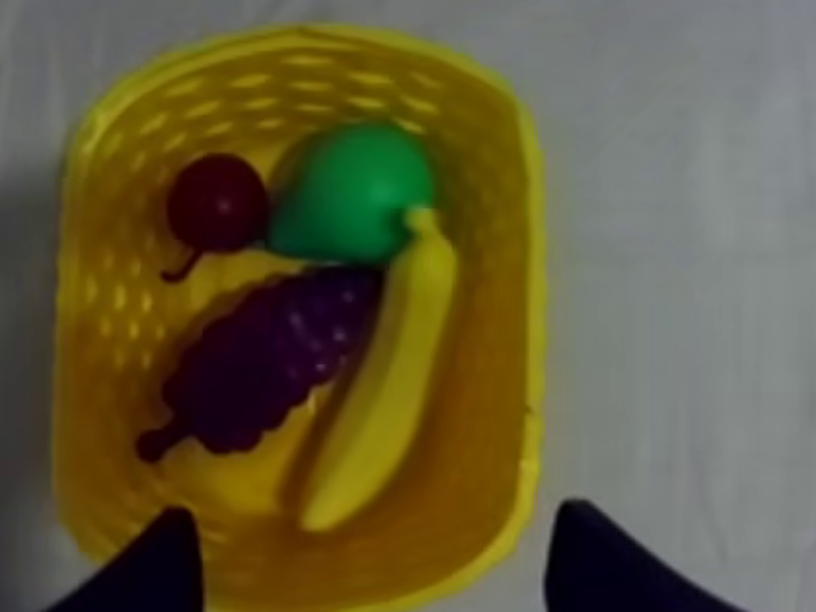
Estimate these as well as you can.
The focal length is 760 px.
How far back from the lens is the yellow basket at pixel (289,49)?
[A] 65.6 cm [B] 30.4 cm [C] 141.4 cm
[B]
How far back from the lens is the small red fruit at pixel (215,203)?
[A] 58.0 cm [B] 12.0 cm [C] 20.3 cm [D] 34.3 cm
[D]
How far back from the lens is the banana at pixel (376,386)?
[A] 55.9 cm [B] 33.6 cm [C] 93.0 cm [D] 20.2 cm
[B]
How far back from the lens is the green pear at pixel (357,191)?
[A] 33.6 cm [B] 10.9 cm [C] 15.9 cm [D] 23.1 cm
[A]
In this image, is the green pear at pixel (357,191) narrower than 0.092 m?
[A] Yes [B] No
[A]
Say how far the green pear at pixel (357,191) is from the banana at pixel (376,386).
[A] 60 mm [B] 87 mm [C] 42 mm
[B]
